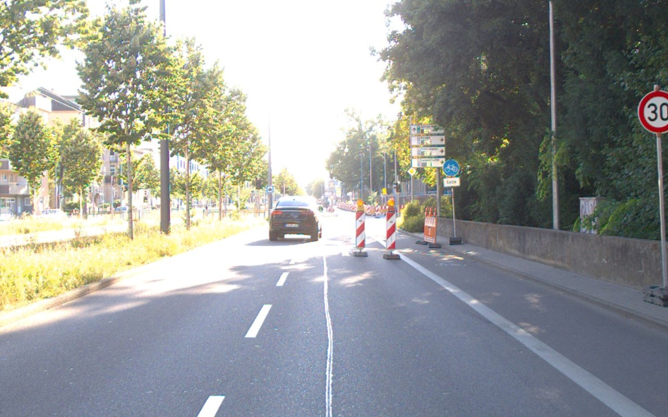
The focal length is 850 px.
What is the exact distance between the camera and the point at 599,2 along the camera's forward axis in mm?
17334

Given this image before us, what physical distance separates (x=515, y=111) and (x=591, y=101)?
43.0 ft

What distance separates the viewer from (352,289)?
15.4 metres

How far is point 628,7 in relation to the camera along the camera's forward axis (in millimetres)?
15747

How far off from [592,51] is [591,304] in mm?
6416

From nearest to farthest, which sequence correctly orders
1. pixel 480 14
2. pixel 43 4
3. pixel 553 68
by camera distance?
pixel 43 4 < pixel 553 68 < pixel 480 14

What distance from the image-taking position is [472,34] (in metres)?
23.8

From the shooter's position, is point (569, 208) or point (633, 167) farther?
point (569, 208)

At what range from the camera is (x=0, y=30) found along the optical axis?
41.3 feet

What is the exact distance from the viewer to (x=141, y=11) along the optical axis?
76.5 feet

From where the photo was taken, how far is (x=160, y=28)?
23249 mm

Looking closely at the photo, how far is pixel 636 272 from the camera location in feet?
46.8

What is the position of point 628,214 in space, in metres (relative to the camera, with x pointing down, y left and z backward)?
(0.10, -5.06, -14.67)

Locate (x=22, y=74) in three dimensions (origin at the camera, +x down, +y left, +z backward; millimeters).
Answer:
(-2105, 5118, -13817)

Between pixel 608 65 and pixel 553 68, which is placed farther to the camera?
pixel 553 68

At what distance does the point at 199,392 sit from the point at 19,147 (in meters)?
48.7

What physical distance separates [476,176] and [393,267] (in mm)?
16750

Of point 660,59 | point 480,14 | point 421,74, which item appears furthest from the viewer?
point 421,74

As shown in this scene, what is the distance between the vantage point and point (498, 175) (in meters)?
32.6

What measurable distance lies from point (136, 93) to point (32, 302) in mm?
10984

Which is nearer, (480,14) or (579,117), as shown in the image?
(579,117)

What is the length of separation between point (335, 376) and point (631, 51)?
11609mm

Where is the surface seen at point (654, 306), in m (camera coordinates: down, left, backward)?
(1.35, -4.63, -12.37)
